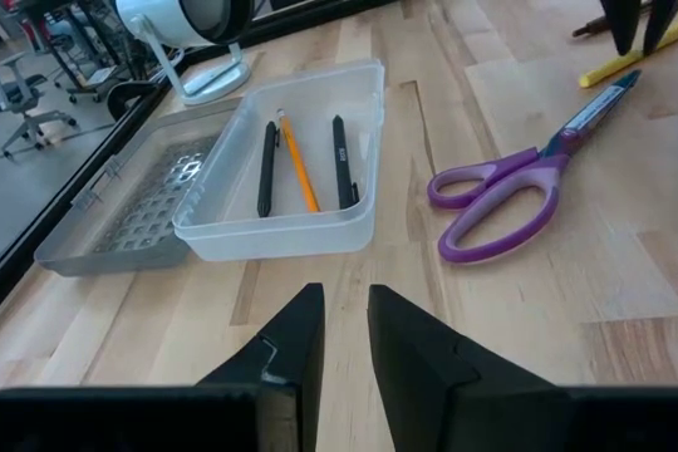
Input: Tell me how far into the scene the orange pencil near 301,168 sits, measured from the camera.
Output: 12.7 in
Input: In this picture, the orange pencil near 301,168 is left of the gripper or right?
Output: left
